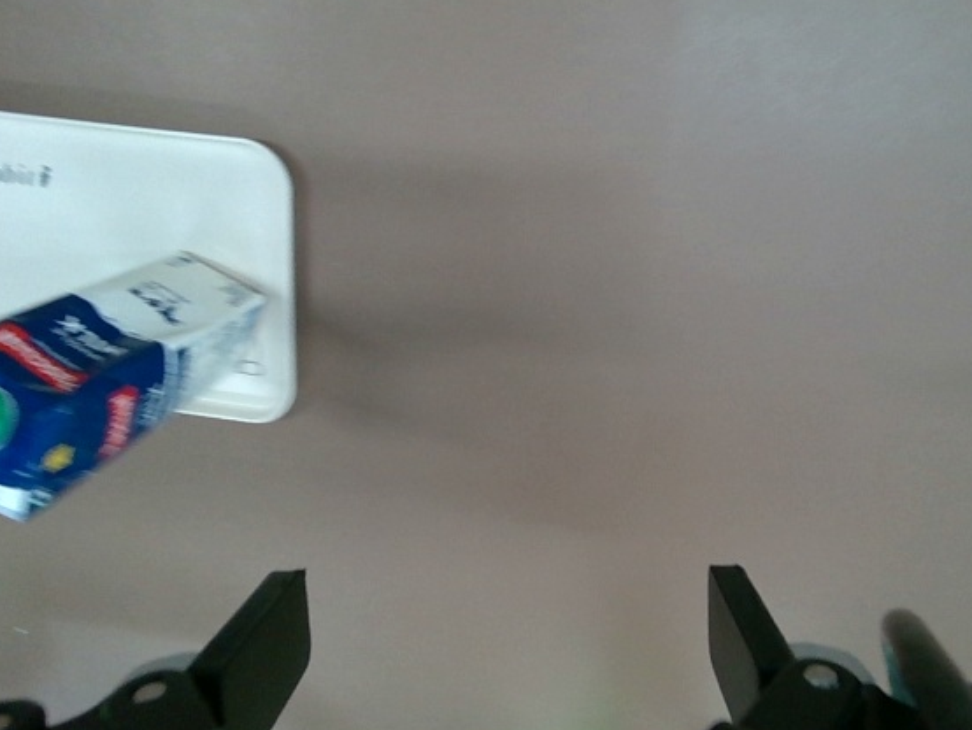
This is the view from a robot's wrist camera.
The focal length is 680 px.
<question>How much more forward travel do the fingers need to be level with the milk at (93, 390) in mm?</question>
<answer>193</answer>
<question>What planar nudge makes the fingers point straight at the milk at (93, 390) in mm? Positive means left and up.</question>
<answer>(228, 7)</answer>
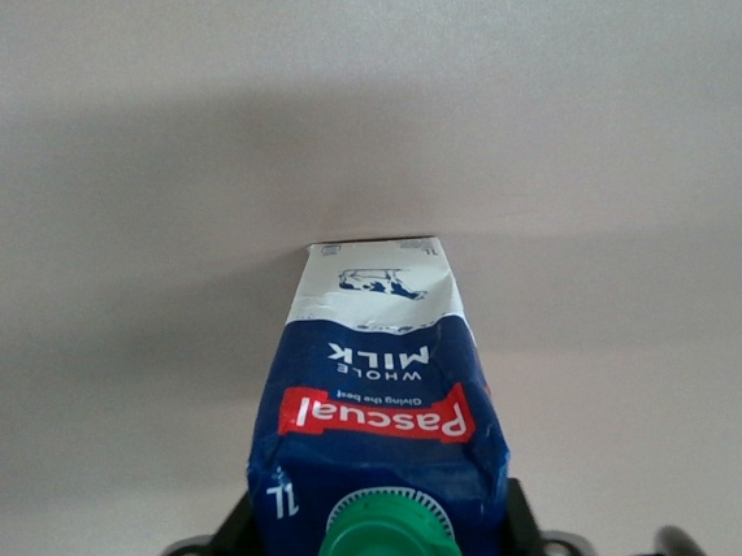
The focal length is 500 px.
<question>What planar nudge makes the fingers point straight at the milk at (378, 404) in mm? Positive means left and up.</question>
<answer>(1, 34)</answer>
